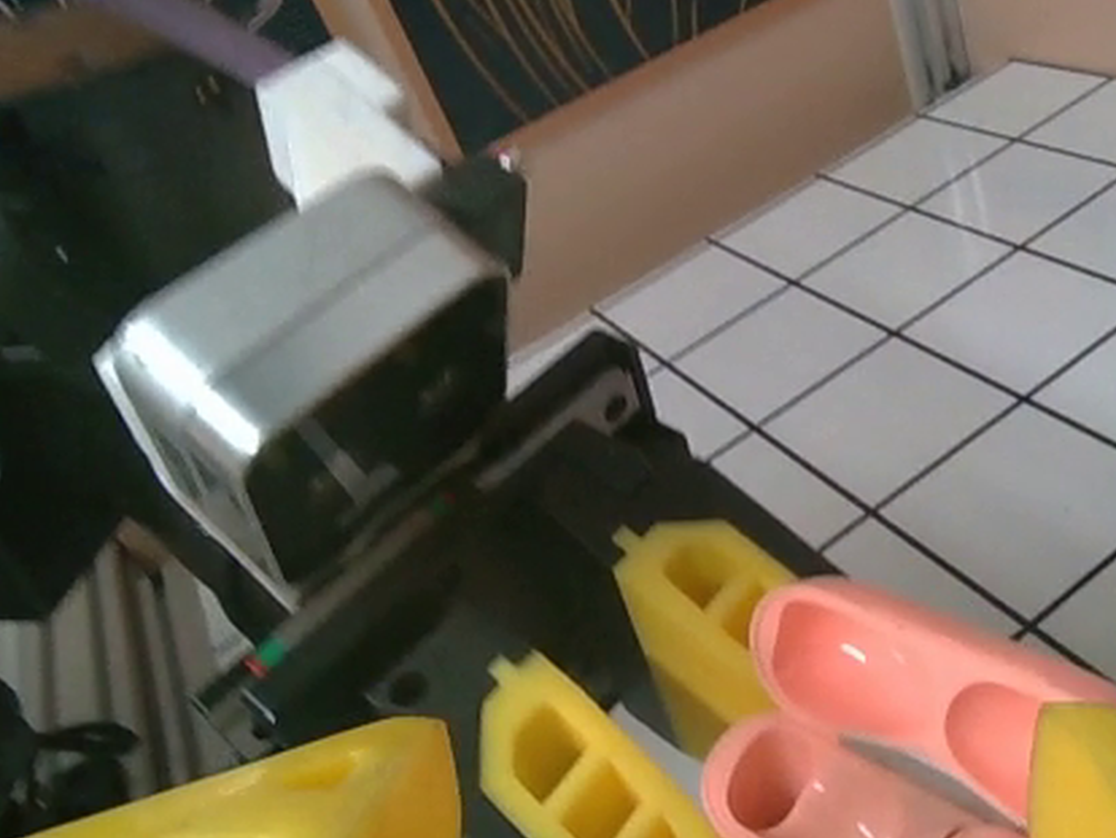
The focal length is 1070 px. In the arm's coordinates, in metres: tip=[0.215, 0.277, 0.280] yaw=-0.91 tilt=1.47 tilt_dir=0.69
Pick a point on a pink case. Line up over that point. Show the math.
Pink case: at (861, 666)
Going straight down, the gripper lands: below the image
Gap right in the image ≈ 0.007 m
Gap up in the image ≈ 0.041 m
Image right, in the arm's axes = (cos(yaw), sin(yaw)) = (cos(-0.91), sin(-0.91)) = (0.614, -0.790)
Image up, in the arm's axes = (-sin(yaw), cos(yaw)) = (0.790, 0.614)
Move = gap right × image right + gap up × image up = 0.007 × (0.614, -0.790) + 0.041 × (0.790, 0.614) = (0.037, 0.020) m
New position = tip + move = (0.215, 0.277) + (0.037, 0.020) = (0.252, 0.297) m
Distance to move = √(0.037² + 0.020²) = 0.042 m
Lined up before moving (within 0.02 m)? 0.042 ≥ 0.02, so no
